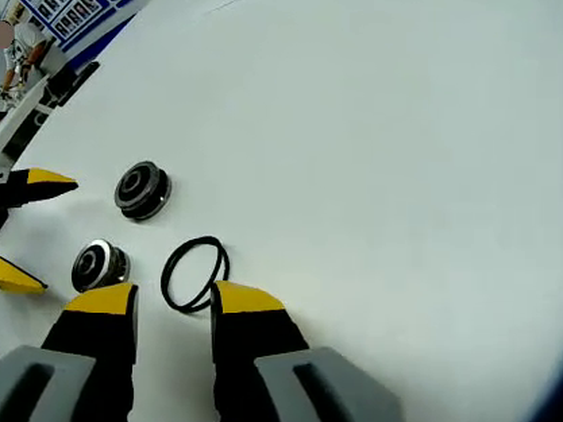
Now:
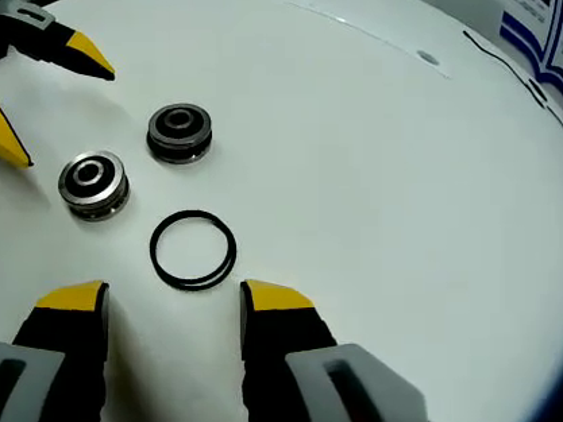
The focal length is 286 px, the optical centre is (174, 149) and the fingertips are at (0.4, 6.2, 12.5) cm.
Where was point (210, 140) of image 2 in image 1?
[166, 180]
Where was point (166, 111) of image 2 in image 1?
[122, 181]
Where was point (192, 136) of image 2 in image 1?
[146, 187]
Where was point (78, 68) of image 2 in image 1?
[50, 193]
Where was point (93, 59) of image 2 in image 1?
[53, 181]
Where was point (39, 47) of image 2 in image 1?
[14, 196]
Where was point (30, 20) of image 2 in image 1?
out of view
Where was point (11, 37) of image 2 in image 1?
out of view
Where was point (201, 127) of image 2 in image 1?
[150, 175]
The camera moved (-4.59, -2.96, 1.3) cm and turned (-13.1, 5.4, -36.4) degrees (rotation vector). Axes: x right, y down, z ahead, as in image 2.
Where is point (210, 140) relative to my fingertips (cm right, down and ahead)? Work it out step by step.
Match in image 1: (166, 180)
Lens distortion: small
Without the rotation = (166, 180) rotated by (13.1, -5.4, 36.4) degrees = (144, 99)
Parallax in x = 144 − 210 = -66 px
Pixels from centre = 144 − 174 = -30 px
Depth = (focal length × move right − pixels from centre × move ahead) ÷ parallax = (286 × (-4.59) − (-30) × 1.3) ÷ (-66) = (-1312.74 − (-39)) ÷ (-66) = -1273.74 ÷ (-66) = 19.3 cm
Right of the camera = (x − centre x) × depth ÷ focal length = (210 − 174) × 19.3 ÷ 286 = 2.4 cm
Down from the camera = (y − centre y) × depth ÷ focal length = (140 − 149) × 19.3 ÷ 286 = -0.6 cm
From the fingertips = (right, down, depth) − fingertips = (2.4, -0.6, 19.3) − (0.4, 6.2, 12.5) = (2.0, -6.8, 6.8) cm
Would the fingertips close on that exact spot? no
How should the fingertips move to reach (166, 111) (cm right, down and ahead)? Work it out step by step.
Match in image 1: (122, 181)
Lens distortion: small
Without the rotation = (122, 181) rotated by (13.1, -5.4, 36.4) degrees = (106, 72)
Parallax in x = 106 − 166 = -60 px
Pixels from centre = 106 − 174 = -68 px
Depth = (focal length × move right − pixels from centre × move ahead) ÷ parallax = (286 × (-4.59) − (-68) × 1.3) ÷ (-60) = (-1312.74 − (-88.4)) ÷ (-60) = -1224.34 ÷ (-60) = 20.4 cm
Right of the camera = (x − centre x) × depth ÷ focal length = (166 − 174) × 20.4 ÷ 286 = -0.6 cm
Down from the camera = (y − centre y) × depth ÷ focal length = (111 − 149) × 20.4 ÷ 286 = -2.7 cm
From the fingertips = (right, down, depth) − fingertips = (-0.6, -2.7, 20.4) − (0.4, 6.2, 12.5) = (-1.0, -8.9, 7.9) cm
Would the fingertips close on that exact spot? no
